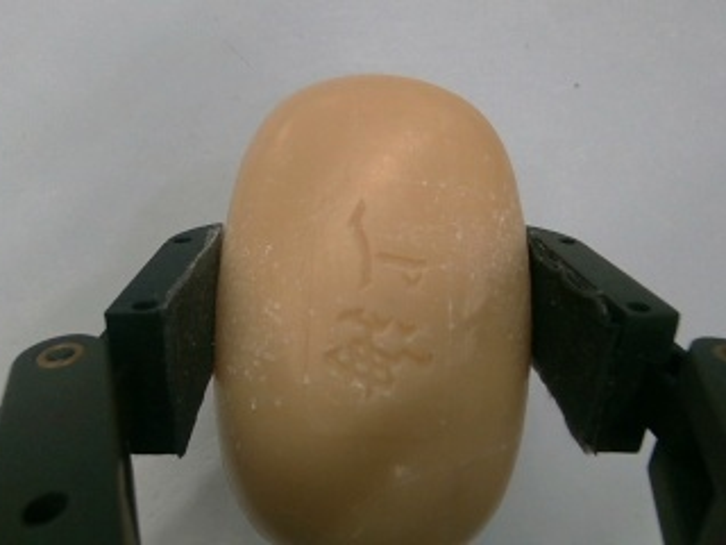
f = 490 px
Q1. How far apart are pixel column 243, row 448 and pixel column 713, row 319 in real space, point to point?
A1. A string stretched from pixel column 243, row 448 to pixel column 713, row 319 would measure 0.140 m.

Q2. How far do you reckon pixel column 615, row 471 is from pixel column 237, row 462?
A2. Going straight from pixel column 615, row 471 to pixel column 237, row 462 covers 0.106 m.

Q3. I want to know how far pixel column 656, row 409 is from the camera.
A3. In camera coordinates, pixel column 656, row 409 has a depth of 0.077 m.

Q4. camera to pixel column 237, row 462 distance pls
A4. Pixel column 237, row 462 is at a depth of 0.086 m.

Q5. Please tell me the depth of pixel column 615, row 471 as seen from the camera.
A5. Along the camera's viewing axis, pixel column 615, row 471 is 0.137 m out.

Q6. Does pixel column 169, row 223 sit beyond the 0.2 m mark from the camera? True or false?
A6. false

